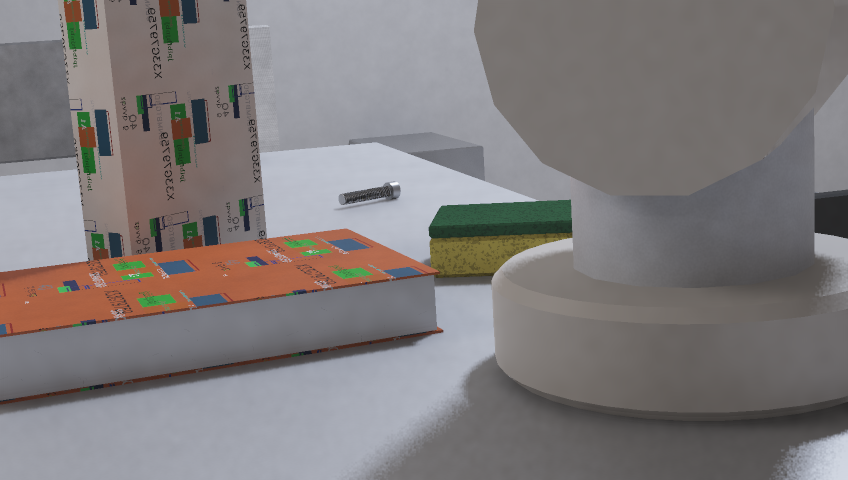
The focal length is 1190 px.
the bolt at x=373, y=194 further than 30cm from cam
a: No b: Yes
b: Yes
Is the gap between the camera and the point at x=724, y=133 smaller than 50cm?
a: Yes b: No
a: Yes
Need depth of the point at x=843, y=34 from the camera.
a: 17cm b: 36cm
b: 36cm
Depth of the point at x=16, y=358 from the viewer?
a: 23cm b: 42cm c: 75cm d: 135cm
b: 42cm
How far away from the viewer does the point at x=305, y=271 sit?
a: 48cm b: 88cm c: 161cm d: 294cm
a: 48cm
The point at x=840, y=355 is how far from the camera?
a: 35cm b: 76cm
a: 35cm
